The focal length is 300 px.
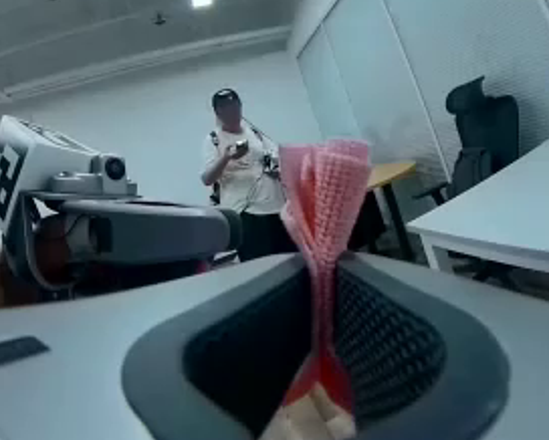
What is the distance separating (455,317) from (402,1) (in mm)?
2420

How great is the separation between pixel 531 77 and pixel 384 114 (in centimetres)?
153.4

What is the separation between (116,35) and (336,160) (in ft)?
16.216

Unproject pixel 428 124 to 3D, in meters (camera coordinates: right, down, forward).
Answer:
(1.192, -0.686, 2.070)

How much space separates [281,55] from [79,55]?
306.0 cm

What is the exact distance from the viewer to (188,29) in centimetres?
386.0

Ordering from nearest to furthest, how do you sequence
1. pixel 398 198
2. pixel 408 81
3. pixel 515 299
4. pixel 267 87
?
pixel 515 299 < pixel 408 81 < pixel 398 198 < pixel 267 87

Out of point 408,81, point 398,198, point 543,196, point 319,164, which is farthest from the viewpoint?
point 398,198

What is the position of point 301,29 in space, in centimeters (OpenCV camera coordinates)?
(30.1, -247.7, 344.7)

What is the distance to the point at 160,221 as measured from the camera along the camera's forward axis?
0.530 ft

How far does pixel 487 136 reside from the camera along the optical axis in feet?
4.632

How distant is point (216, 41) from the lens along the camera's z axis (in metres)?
3.645

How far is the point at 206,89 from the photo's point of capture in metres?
4.149

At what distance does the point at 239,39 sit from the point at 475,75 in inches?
130.71

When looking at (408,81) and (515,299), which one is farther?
(408,81)

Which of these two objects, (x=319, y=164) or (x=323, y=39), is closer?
(x=319, y=164)

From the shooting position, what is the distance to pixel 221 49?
13.044 ft

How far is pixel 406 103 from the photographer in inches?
86.95

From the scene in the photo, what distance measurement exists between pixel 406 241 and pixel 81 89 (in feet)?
15.639

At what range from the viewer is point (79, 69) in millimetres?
3668

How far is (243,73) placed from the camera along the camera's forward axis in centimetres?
419.0

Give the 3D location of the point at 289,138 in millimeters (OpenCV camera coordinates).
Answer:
(204, -1172, 4345)

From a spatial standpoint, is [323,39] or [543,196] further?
[323,39]
